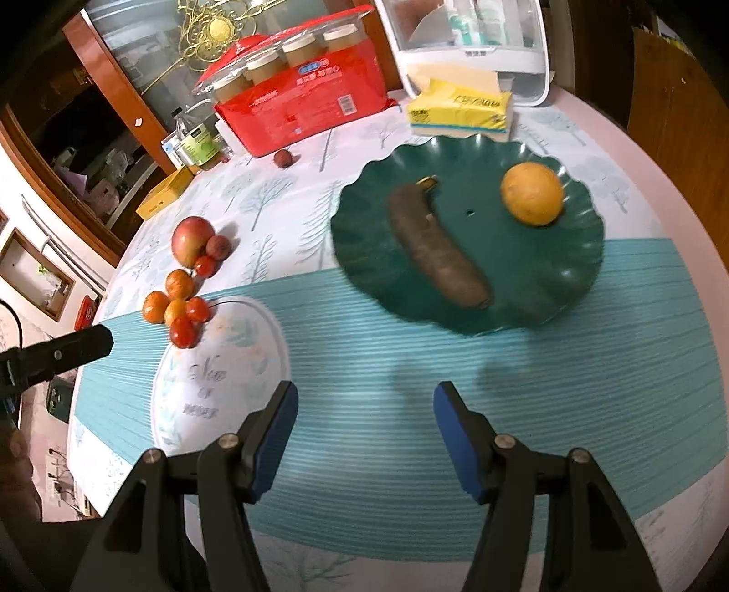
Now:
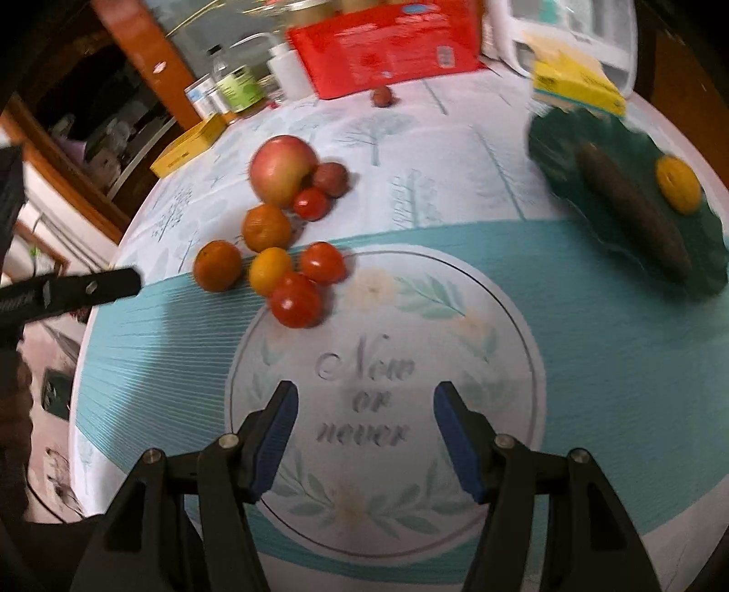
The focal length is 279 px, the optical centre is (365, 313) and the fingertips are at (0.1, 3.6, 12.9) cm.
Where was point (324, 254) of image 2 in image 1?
[197, 305]
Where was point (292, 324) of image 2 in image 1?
[180, 346]
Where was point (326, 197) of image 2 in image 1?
[213, 261]
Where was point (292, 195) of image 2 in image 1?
[192, 262]
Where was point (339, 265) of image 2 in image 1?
[206, 311]
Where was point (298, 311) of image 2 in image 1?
[180, 340]
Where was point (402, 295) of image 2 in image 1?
[231, 331]
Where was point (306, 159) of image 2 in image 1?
[202, 235]
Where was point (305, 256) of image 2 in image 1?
[188, 306]
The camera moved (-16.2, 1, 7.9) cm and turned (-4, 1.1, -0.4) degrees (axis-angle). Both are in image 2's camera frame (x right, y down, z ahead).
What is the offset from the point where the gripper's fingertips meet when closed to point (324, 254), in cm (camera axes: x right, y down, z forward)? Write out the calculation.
Match in image 1: (197, 305)
Lens distortion: too large to triangulate
Estimated depth: about 17.5 cm
Right of the camera: about -2.7 cm
Down from the camera: about -3.8 cm
Offset = (right, down, depth) - fingertips = (-2.7, -3.8, 17.5) - (0.1, 3.6, 12.9) = (-2.8, -7.4, 4.6) cm
If I closed now, would that point be between the fingertips? no
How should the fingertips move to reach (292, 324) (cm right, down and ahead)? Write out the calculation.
Match in image 1: (180, 346)
Lens distortion: too large to triangulate
Estimated depth: about 16.8 cm
Right of the camera = (x - centre x) * depth / focal length = (292 - 365) * 16.8 / 279 = -4.4 cm
Down from the camera = (y - centre y) * depth / focal length = (324 - 313) * 16.8 / 279 = 0.7 cm
Offset = (right, down, depth) - fingertips = (-4.4, 0.7, 16.8) - (0.1, 3.6, 12.9) = (-4.5, -2.9, 3.9) cm
If I closed now, would that point be between the fingertips? no
